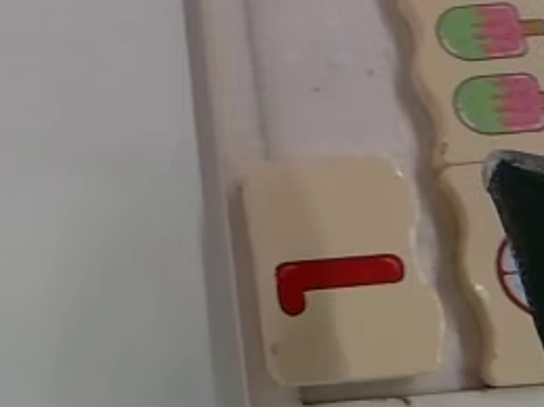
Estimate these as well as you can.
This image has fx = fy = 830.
Measure how far the surface at (368, 269) and the surface at (477, 87) are from each other. Report lengths in cm. 4.2 centimetres
What's the camera depth reading for the surface at (477, 87)? Report lengths in cm. 16.4 centimetres
Depth reading at the surface at (490, 74)? Report lengths in cm. 16.6 centimetres
How far is the surface at (139, 328) from where the picture was taken? Report lengths in cm. 15.5 centimetres
How far is the surface at (299, 122) from the surface at (139, 328)? Report lengths in cm. 5.0 centimetres
Camera-to-surface at (299, 122) range? Report lengths in cm. 16.5 centimetres
